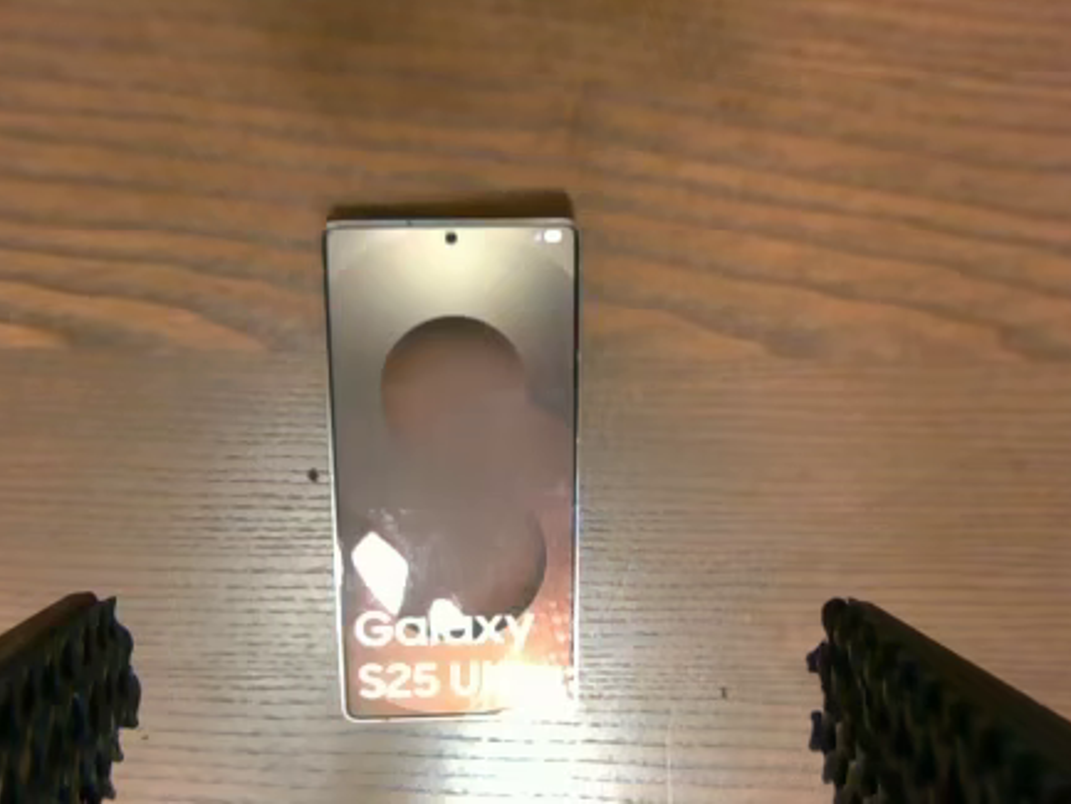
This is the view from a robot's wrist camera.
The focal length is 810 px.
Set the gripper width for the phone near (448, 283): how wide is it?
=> 75 mm
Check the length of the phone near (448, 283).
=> 163 mm
